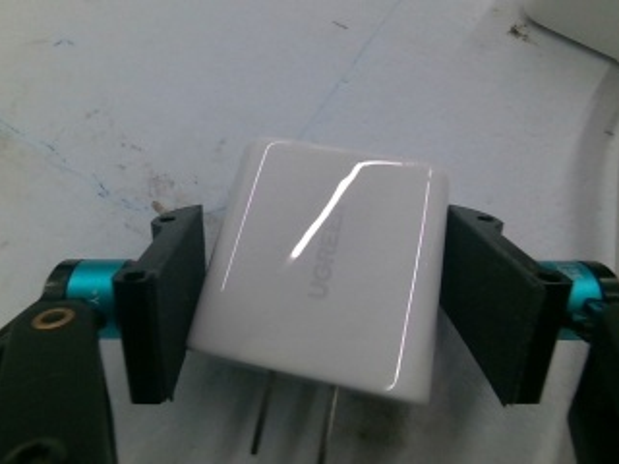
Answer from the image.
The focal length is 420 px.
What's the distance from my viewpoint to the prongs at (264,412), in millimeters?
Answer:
~98 mm
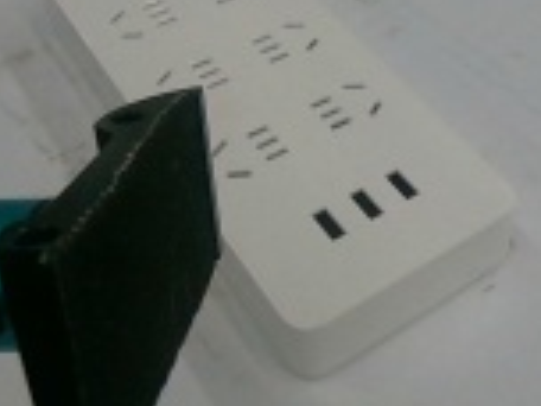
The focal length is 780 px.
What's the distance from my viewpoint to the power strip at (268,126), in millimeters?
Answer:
~269 mm
